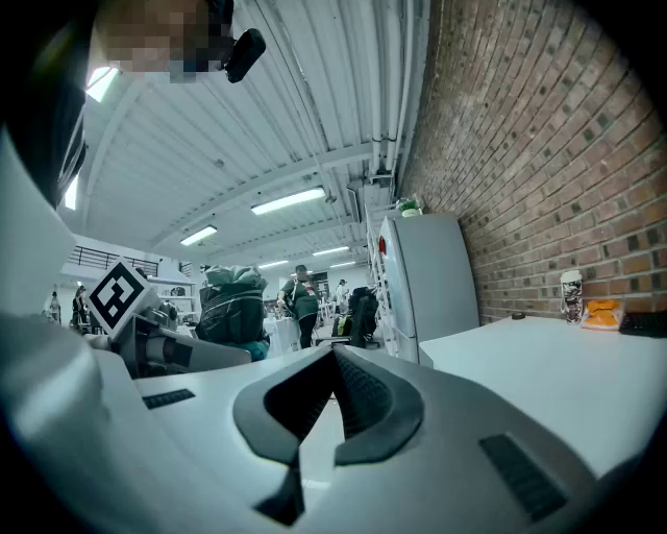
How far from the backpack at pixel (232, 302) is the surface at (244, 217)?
Roughly 346 centimetres.
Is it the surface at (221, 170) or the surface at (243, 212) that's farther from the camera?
The surface at (243, 212).
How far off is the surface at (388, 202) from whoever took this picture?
Roughly 269 centimetres.
